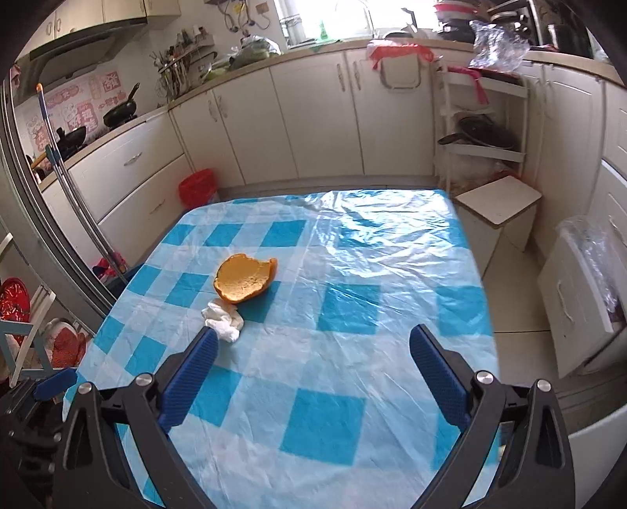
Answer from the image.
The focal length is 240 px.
Which is closer to the camera if you compare point (301, 210) and point (149, 367)?
point (149, 367)
What is the distance between the camera and point (230, 266)? In centimetres, please.
26.4 centimeters
What depth does the camera see point (288, 136) at? In centimetres, please.
113.9 centimeters
Depth-wise, point (445, 290) or point (253, 64): which comes first?
point (445, 290)
For this image, determine the depth of point (248, 312). In centimetres, please.
24.6 centimeters
Work out how far point (445, 290) is from point (248, 312). In centimetres, please.
20.3 centimeters
